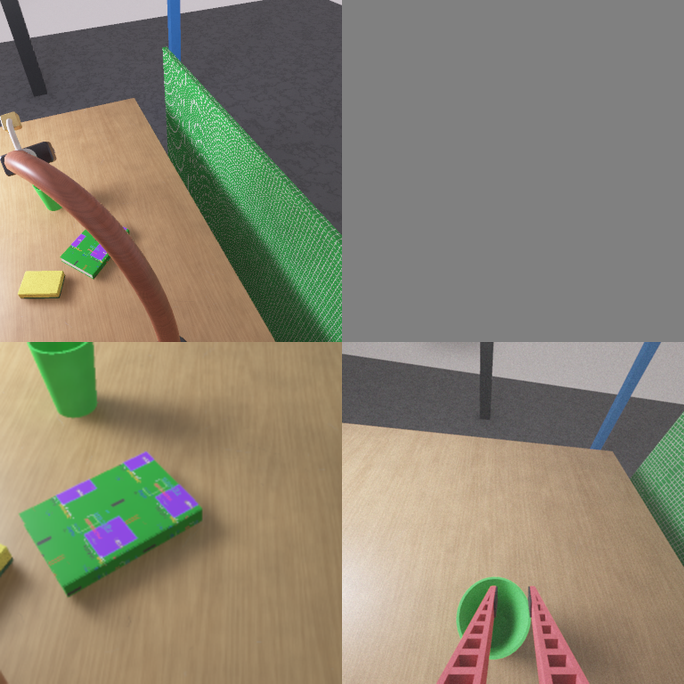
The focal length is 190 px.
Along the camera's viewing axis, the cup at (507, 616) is 31.6 cm out.
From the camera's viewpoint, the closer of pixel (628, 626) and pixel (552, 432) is pixel (628, 626).
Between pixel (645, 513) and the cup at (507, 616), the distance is 47.3 cm.
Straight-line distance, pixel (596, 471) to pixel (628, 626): 44.9 cm.
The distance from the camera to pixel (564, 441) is 251.9 cm.
